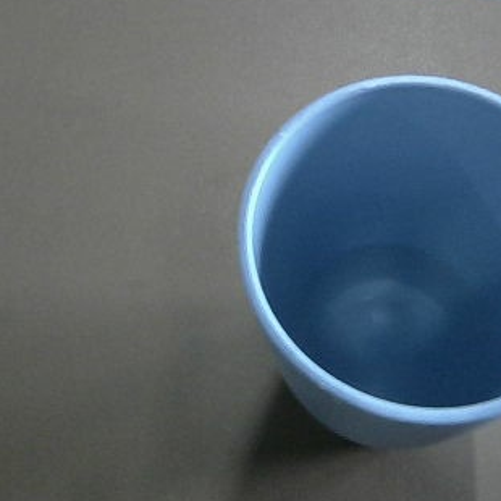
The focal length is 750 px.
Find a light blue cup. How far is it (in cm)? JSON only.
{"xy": [429, 259], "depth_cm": 23.9}
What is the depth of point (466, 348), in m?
0.234
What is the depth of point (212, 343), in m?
0.250
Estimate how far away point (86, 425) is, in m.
0.237
